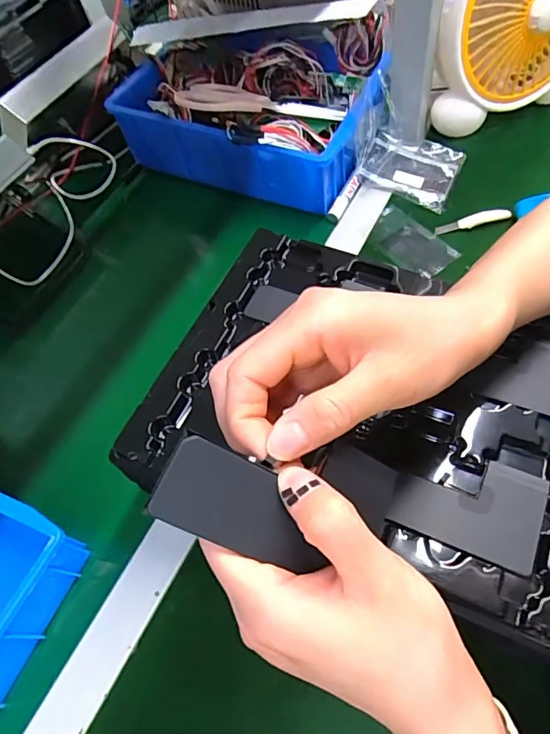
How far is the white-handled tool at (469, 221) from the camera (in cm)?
54.8
